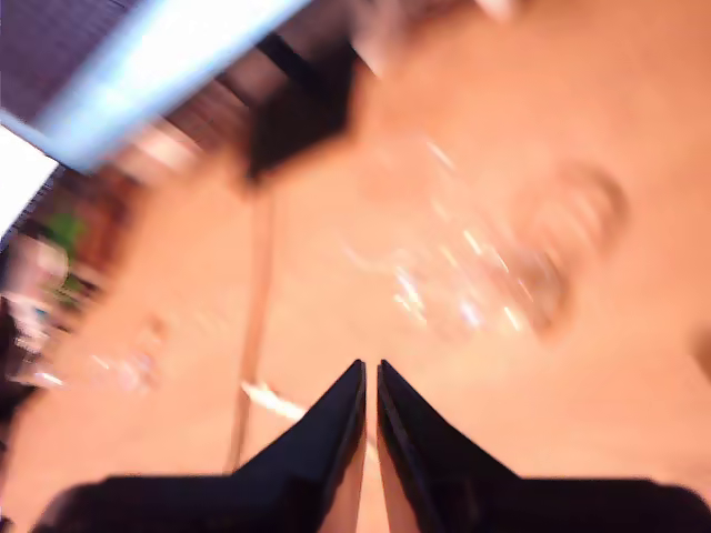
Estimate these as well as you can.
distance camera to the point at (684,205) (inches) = 10.2
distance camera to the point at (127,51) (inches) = 19.1
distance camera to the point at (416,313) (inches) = 13.7
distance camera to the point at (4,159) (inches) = 27.1
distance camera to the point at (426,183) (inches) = 15.7
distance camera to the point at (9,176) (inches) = 27.7
